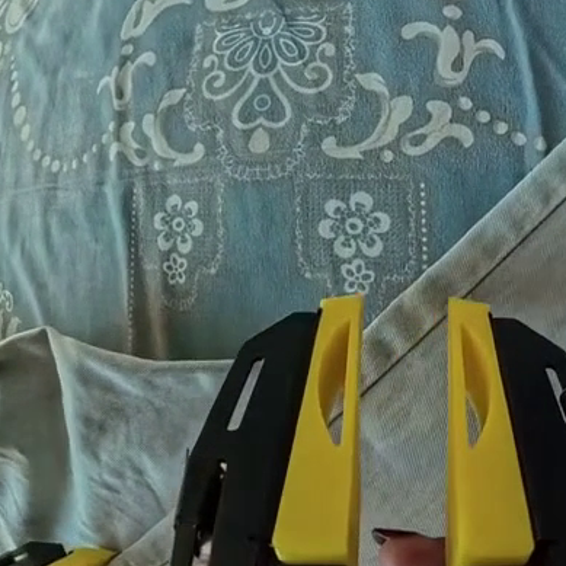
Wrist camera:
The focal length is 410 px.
viewer distance to the surface at <115, 425> (centimeters) = 29.3
depth to the surface at <45, 293> (centimeters) = 37.8
the surface at <160, 555> / the surface at <115, 425> distance (centimeters) = 12.0
the surface at <184, 41> camera depth (centimeters) = 31.8
